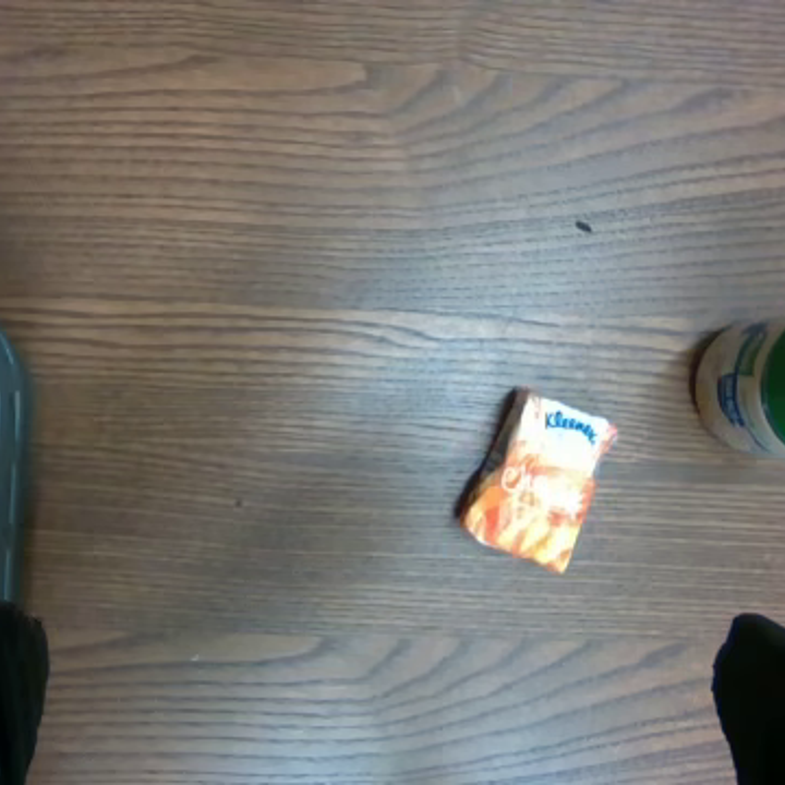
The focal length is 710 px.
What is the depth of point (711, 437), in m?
0.361
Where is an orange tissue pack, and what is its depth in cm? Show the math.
Pixel: (535, 482)
Edge pixels: (510, 552), (565, 405)
Size in the image = sqrt((565 - 510)^2 + (552 - 405)^2) = 157 px
Actual size ≈ 7.3 cm
Depth = focal length * actual size / size in the image = 710 * 7.3 / 157 = 33.0 cm
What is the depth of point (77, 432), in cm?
34.7
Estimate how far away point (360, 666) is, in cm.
35.4
